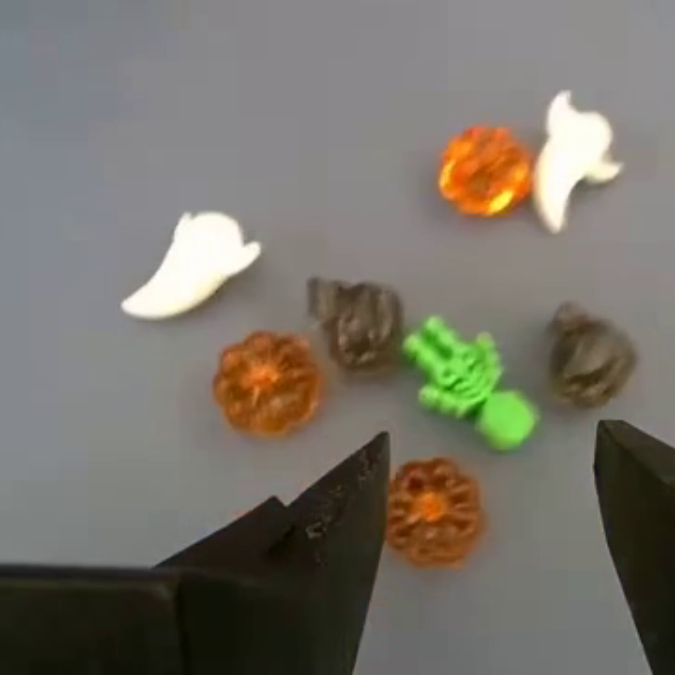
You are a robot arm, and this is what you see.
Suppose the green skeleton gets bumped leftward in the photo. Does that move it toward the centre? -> yes
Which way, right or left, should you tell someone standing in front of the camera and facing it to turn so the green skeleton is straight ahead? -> left
